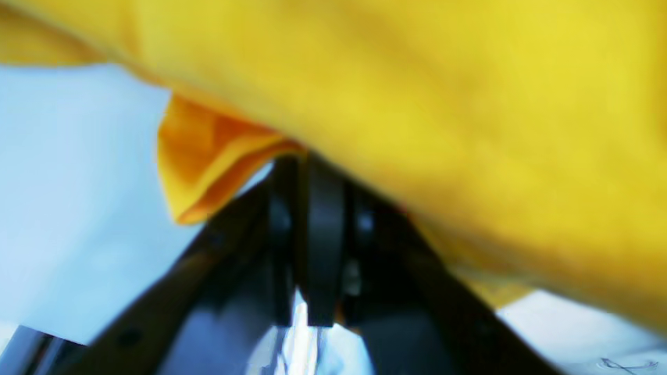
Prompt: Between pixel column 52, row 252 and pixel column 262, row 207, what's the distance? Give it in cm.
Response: 16.2

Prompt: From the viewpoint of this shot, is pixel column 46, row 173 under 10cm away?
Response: Nope.

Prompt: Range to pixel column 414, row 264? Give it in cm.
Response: 8.0

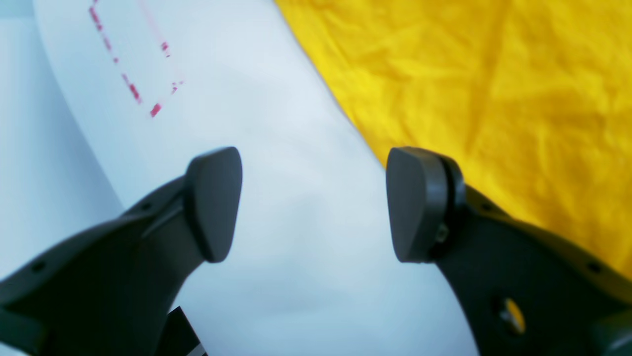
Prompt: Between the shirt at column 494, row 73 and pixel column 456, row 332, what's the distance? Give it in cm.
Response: 17.6

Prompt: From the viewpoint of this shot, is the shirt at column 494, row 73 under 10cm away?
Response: Nope.

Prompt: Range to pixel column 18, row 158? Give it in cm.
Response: 43.6

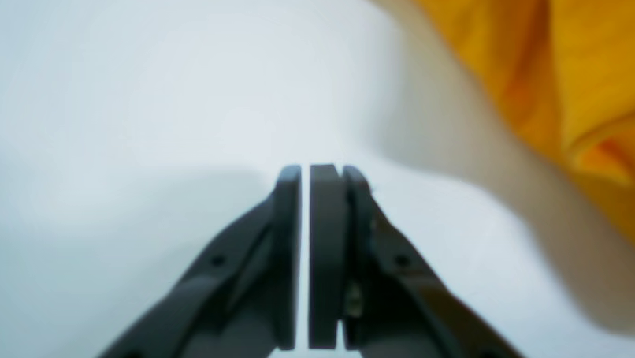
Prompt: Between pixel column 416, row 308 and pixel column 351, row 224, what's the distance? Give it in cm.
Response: 2.8

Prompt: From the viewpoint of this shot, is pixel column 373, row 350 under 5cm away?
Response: Nope.

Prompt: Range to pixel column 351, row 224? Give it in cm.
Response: 9.4

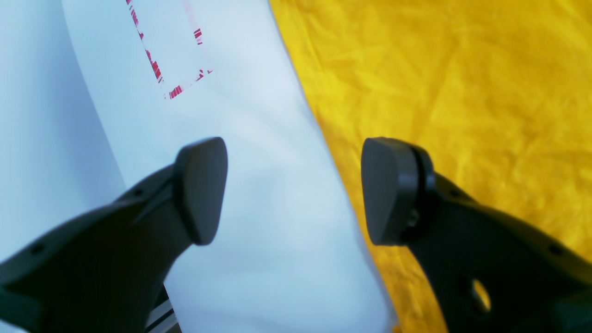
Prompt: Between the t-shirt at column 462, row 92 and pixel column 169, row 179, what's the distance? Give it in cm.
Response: 17.3

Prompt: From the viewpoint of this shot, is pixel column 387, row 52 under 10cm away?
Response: Nope.

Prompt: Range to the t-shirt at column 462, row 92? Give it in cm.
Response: 15.9

